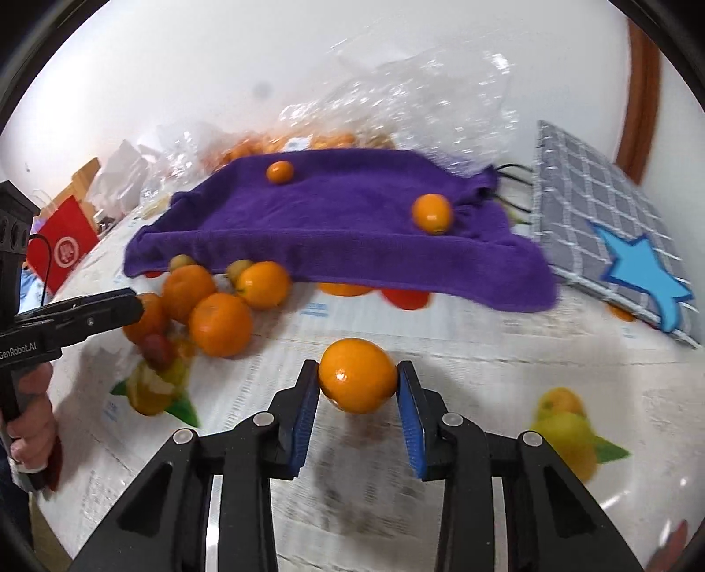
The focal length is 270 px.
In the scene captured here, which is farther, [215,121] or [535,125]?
[215,121]

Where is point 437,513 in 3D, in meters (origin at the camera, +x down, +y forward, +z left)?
(0.093, 0.087, -0.035)

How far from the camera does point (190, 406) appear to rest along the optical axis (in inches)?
5.08

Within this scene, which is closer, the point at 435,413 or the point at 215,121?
the point at 435,413

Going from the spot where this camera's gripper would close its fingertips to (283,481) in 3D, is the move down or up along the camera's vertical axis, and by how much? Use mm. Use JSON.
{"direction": "down", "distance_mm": 48}

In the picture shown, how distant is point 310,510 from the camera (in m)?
0.092

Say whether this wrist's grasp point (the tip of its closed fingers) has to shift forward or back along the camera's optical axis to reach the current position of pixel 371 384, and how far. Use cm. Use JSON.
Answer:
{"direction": "back", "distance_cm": 2.7}

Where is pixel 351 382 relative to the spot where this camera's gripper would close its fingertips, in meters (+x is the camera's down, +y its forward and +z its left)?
(-0.004, -0.027, 0.003)

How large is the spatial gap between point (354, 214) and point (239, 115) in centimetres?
44.6

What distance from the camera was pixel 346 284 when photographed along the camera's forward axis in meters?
0.192

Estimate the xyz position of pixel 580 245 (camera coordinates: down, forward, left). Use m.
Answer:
(-0.049, 0.181, -0.203)

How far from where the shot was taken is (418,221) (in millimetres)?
216

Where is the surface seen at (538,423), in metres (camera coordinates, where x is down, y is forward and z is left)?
(0.067, 0.112, -0.098)

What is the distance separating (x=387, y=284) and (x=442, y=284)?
1.49 inches

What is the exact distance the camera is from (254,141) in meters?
0.432

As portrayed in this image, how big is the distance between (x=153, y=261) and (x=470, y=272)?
279mm

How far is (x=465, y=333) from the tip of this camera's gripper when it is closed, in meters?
0.072

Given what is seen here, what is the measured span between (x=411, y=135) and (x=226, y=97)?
0.422 m

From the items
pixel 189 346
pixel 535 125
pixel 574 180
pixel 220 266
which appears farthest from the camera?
pixel 535 125

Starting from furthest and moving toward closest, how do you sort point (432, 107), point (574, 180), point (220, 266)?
1. point (432, 107)
2. point (574, 180)
3. point (220, 266)

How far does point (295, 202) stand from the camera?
10.95 inches

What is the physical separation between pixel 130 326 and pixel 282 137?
410 mm

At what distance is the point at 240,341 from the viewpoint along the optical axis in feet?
0.479

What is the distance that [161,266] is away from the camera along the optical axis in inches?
8.52

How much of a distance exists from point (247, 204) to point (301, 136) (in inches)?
7.78

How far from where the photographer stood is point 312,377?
4.03 inches

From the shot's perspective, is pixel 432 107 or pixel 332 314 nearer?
pixel 332 314
